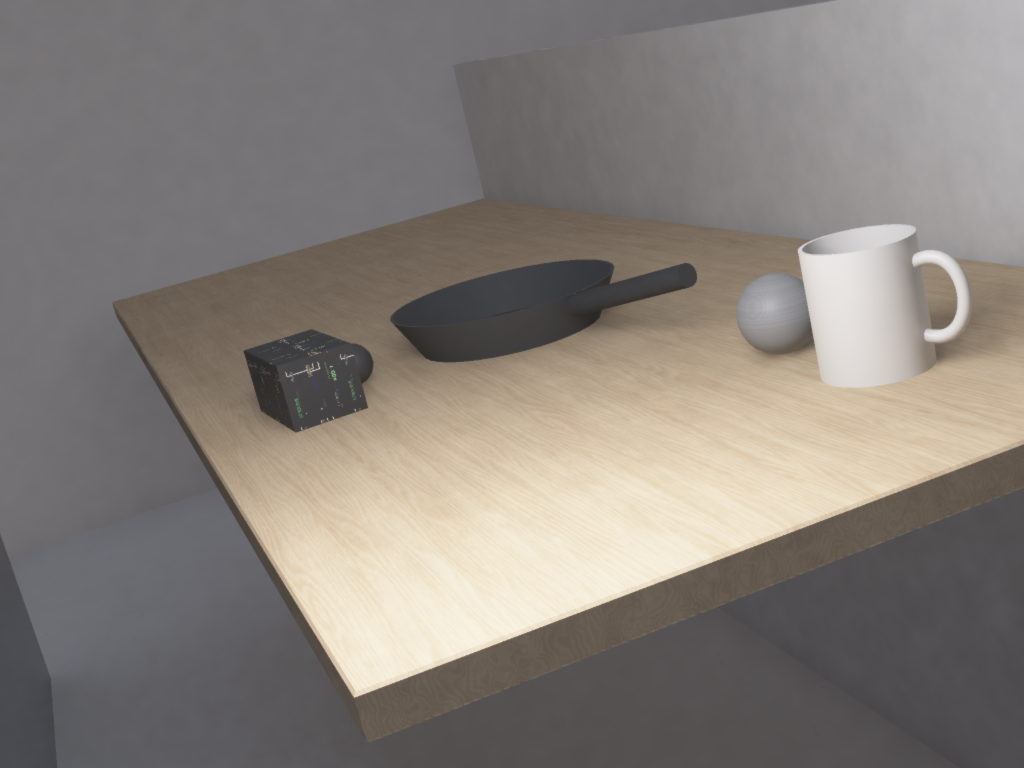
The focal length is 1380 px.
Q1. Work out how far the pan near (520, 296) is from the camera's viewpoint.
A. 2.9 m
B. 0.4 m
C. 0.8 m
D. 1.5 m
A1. D. 1.5 m

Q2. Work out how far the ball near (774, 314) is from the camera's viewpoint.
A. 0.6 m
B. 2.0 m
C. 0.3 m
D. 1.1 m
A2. D. 1.1 m

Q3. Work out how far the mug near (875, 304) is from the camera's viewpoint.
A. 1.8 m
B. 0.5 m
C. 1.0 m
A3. C. 1.0 m

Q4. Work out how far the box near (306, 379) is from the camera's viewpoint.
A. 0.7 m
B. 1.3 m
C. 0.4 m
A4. B. 1.3 m

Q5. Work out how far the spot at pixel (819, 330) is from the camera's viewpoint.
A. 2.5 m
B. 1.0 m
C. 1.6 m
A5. B. 1.0 m

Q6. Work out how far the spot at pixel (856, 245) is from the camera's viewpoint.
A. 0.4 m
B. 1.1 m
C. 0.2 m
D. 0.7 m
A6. B. 1.1 m

